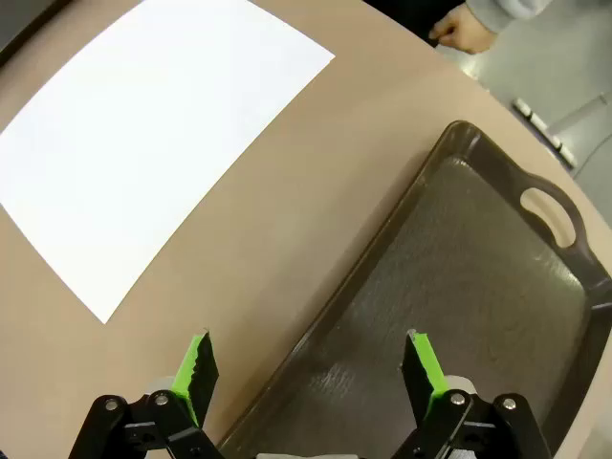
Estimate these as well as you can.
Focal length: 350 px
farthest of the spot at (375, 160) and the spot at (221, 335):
the spot at (375, 160)
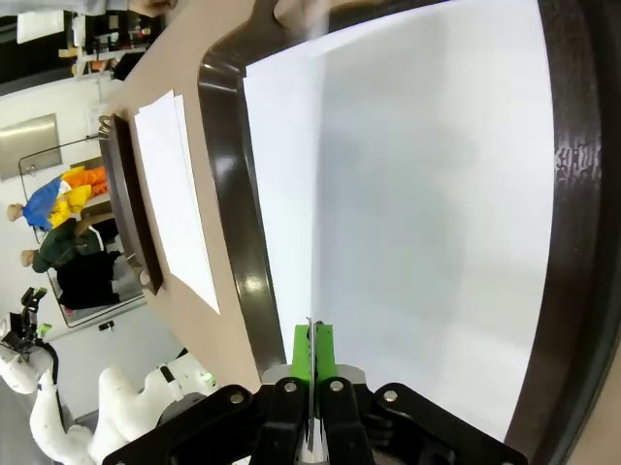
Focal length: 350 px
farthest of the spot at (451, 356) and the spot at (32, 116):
the spot at (32, 116)
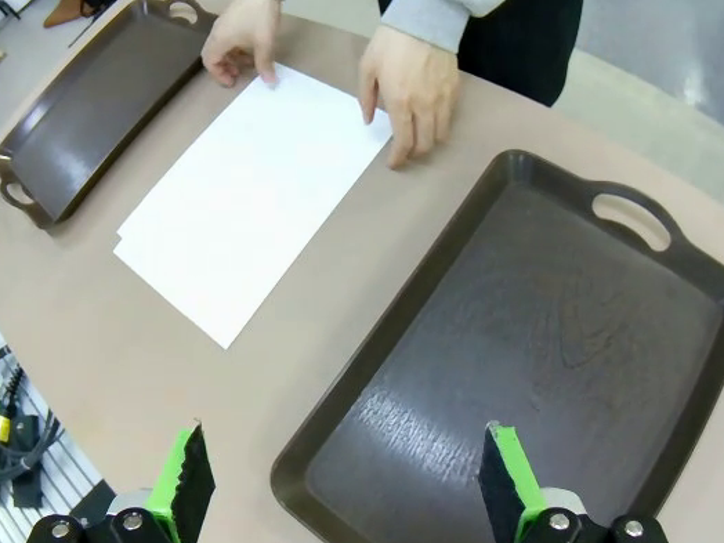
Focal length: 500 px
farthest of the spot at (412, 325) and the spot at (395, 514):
the spot at (412, 325)
